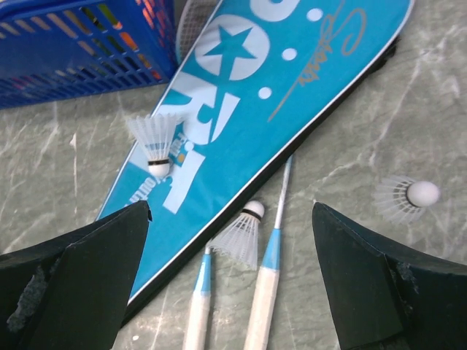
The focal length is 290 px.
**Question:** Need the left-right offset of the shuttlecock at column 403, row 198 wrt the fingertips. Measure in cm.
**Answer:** 20.4 cm right.

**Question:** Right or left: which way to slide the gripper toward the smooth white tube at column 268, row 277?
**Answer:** The answer is right.

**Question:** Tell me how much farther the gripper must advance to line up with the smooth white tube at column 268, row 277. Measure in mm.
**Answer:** I'd say 41 mm.

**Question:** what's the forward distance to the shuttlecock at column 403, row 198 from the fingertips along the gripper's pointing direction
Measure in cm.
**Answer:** About 11.9 cm along the axis.

